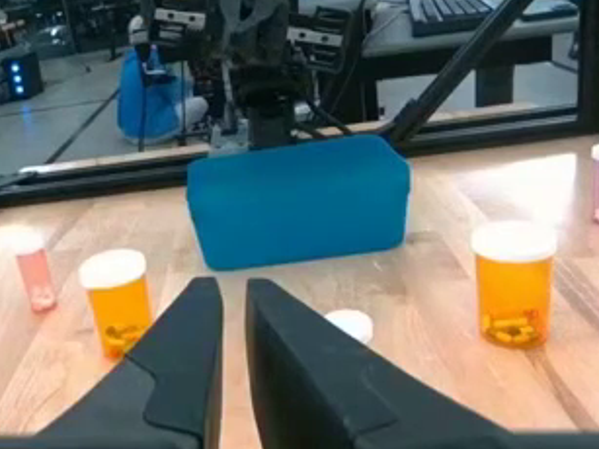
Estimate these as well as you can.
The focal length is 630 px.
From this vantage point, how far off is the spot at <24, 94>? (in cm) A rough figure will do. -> 514 centimetres.
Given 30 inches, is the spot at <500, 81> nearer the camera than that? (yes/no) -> No.
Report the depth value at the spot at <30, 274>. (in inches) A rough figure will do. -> 19 inches.
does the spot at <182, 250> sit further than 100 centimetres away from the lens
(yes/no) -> No.
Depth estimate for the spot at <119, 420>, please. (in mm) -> 59 millimetres.
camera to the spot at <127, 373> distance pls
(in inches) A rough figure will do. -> 3 inches.
